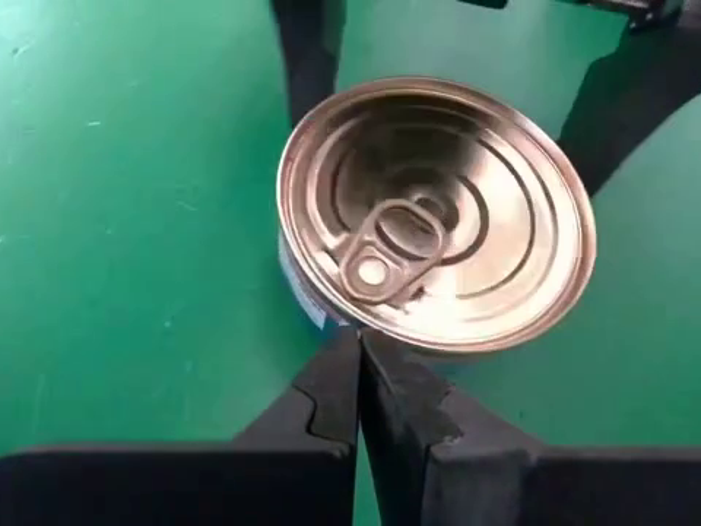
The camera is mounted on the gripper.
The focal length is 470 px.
What distance is the surface at [376, 330] from the camera at? I need it in centimetres.
The depth of the surface at [376, 330] is 10.2 cm.
What distance is the surface at [602, 414] from the camera at? I need it in centimetres.
The depth of the surface at [602, 414] is 15.3 cm.
What distance is the surface at [430, 379] from the camera at? I need it in centimetres.
The depth of the surface at [430, 379] is 7.8 cm.
What distance is the surface at [463, 224] from the camera at? I need it in centimetres.
The depth of the surface at [463, 224] is 12.6 cm.
What distance is the surface at [326, 27] from the camera at? I need it in centimetres.
The depth of the surface at [326, 27] is 14.4 cm.
What distance is the surface at [221, 262] from the camera at? I need it in centimetres.
The depth of the surface at [221, 262] is 15.3 cm.
The surface at [684, 393] — depth? I need it in centimetres.
The distance from the camera to the surface at [684, 393] is 16.1 cm.
How far is the surface at [602, 414] away from the surface at [221, 262]? I need it in centimetres.
Measured point to point, the surface at [602, 414] and the surface at [221, 262] are 13.1 cm apart.
